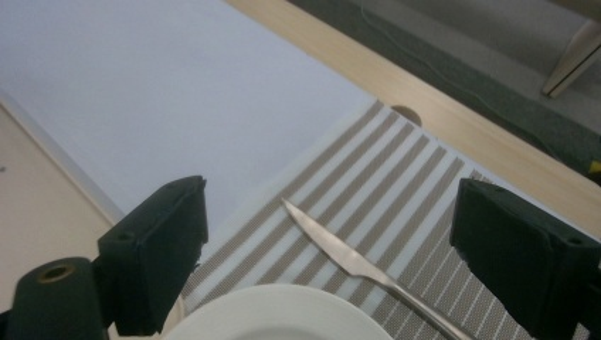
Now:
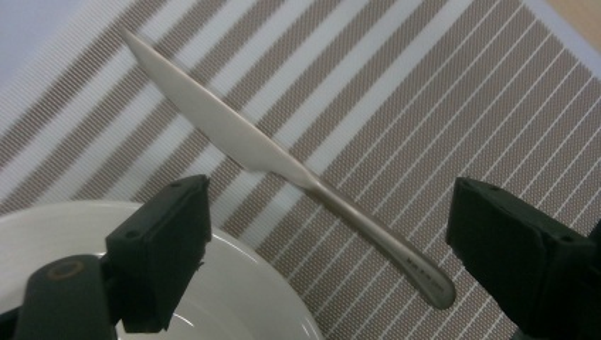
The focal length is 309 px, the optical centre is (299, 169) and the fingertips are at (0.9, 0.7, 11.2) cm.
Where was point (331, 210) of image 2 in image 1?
[406, 304]
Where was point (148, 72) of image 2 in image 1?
[294, 220]
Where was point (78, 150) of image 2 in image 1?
[253, 263]
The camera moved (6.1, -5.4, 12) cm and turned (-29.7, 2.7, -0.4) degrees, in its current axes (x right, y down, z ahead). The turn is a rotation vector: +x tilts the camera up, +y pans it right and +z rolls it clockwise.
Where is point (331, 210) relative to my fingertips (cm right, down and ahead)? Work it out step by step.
Same point in image 1: (406, 304)
Lens distortion: small
Without the rotation = (406, 304) rotated by (29.7, -2.7, 0.4) degrees = (382, 136)
Shift in y = 136 − 210 = -74 px
Pixels from centre = 136 − 169 = -33 px
Depth = (focal length × move down − pixels from centre × move ahead) / shift = (309 × (-5.4) − (-33) × 12) / (-74) = (-1668.6 − (-396)) / (-74) = -1272.6 / (-74) = 17.2 cm
Right of the camera = (x − centre x) × depth / focal length = (331 − 299) × 17.2 / 309 = 1.8 cm
Down from the camera = (y − centre y) × depth / focal length = (210 − 169) × 17.2 / 309 = 2.3 cm
From the fingertips = (right, down, depth) − fingertips = (1.8, 2.3, 17.2) − (0.9, 0.7, 11.2) = (0.9, 1.6, 6.0) cm
If I closed now, would that point be between the fingertips? no
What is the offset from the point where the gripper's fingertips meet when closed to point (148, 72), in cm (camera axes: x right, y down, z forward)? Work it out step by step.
Same point in image 1: (294, 220)
Lens distortion: small
Without the rotation = (294, 220) rotated by (29.7, -2.7, 0.4) degrees = (279, 54)
Shift in x = 279 − 148 = 131 px
Pixels from centre = 279 − 299 = -20 px
Depth = (focal length × move right − pixels from centre × move ahead) / shift = (309 × 6.1 − (-20) × 12) / 131 = (1884.9 − (-240)) / 131 = 2124.9 / 131 = 16.2 cm
Right of the camera = (x − centre x) × depth / focal length = (148 − 299) × 16.2 / 309 = -7.9 cm
Down from the camera = (y − centre y) × depth / focal length = (72 − 169) × 16.2 / 309 = -5.1 cm
From the fingertips = (right, down, depth) − fingertips = (-7.9, -5.1, 16.2) − (0.9, 0.7, 11.2) = (-8.8, -5.8, 5.0) cm
If I closed now, would that point be between the fingertips? no
